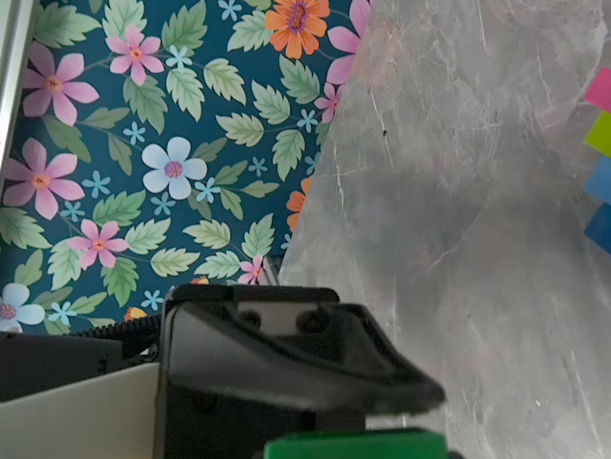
**Question:** between point (302,113) and point (10,80) which is further from camera
**Answer:** Point (302,113)

**Question:** camera distance: point (421,444) less than point (499,426)? (Y/N)
**Answer:** Y

**Question:** How far from point (421,444) is point (10,80)? (in millimetres)
**Answer:** 656 mm

**Question:** What distance is there between point (302,113) and point (499,426)? (in millimetres)
**Answer:** 506 mm

**Question:** Identify the one closer to the camera: point (83,191) or point (549,406).
**Answer:** Point (549,406)

**Question:** What depth does the camera see point (69,319) at? (in millimetres)
**Answer:** 761 mm

**Question:** Please determine how far apart point (549,406) and point (83,191) are. (in millimetres)
**Answer:** 630 mm

